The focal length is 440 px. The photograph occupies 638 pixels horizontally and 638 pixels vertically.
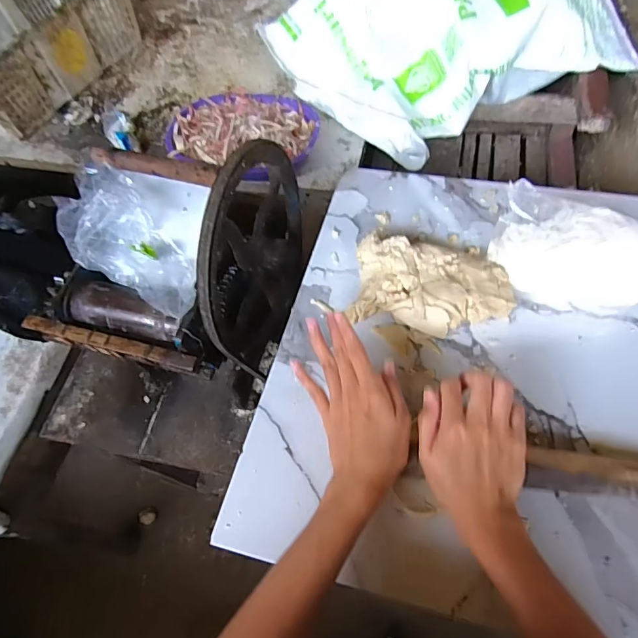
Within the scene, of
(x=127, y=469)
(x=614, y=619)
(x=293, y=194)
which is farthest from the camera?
(x=127, y=469)

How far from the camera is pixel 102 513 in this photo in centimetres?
119.0

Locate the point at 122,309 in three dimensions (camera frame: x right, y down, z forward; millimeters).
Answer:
(-228, -8, 531)

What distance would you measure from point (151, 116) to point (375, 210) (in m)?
0.751

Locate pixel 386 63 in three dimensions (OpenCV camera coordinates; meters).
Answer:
(0.139, -0.510, 0.923)

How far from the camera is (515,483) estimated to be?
339 millimetres

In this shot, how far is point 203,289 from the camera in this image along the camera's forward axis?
1.479 feet

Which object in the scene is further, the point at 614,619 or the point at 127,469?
the point at 127,469

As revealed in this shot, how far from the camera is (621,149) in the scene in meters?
0.947

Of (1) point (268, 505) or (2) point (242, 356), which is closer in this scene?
(1) point (268, 505)

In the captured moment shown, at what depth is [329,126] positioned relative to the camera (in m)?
0.982

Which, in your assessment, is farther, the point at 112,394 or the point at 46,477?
the point at 46,477

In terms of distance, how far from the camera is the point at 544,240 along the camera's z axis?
1.477 ft

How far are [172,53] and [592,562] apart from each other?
4.448 feet

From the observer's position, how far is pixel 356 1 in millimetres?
896

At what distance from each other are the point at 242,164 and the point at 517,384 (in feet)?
1.176

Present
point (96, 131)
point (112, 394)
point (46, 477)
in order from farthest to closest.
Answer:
point (96, 131)
point (46, 477)
point (112, 394)

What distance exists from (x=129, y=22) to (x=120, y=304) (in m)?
0.991

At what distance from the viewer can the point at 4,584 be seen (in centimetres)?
106.6

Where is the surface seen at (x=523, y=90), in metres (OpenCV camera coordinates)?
(0.436, -0.479, 0.949)

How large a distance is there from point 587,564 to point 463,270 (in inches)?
11.54

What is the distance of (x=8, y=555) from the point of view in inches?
42.60

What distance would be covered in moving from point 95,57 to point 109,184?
825 mm
